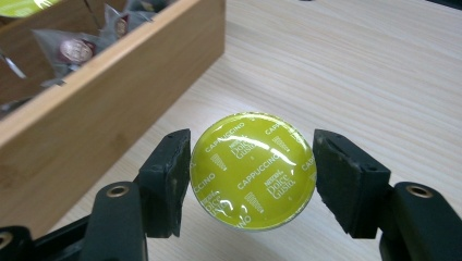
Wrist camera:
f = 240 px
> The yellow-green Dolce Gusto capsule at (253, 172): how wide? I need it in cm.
4.7 cm
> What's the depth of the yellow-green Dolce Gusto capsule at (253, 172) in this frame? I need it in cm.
8.7 cm.
